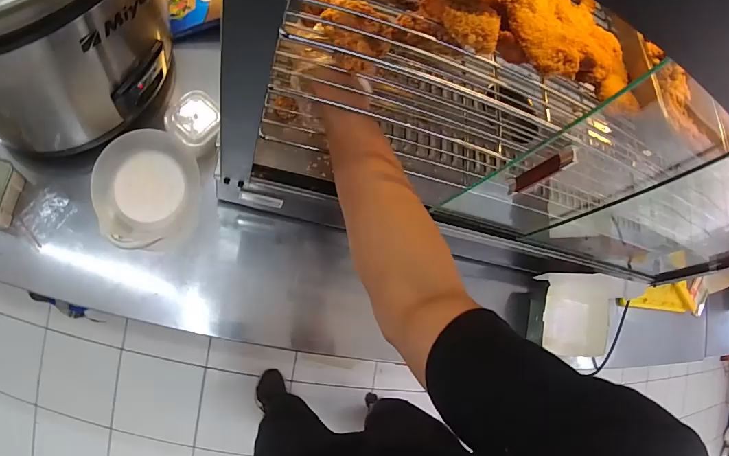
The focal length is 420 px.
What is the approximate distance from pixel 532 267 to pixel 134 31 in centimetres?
74.3

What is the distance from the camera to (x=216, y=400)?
1296 mm

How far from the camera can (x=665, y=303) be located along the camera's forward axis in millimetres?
882

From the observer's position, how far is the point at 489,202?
0.878 metres

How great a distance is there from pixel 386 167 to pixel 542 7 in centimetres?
23.5

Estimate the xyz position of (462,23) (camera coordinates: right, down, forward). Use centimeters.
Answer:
(9.4, -17.9, 33.8)

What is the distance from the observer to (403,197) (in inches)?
15.47

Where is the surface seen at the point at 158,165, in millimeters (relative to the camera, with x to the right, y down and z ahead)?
(-291, -88, 545)

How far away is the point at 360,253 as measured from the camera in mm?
402

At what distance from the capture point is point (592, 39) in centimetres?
38.2

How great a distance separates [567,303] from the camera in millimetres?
731

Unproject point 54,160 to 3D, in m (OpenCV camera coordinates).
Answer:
(-0.501, -0.109, 0.546)

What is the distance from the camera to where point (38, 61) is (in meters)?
0.400

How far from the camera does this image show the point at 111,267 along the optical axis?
0.537 m
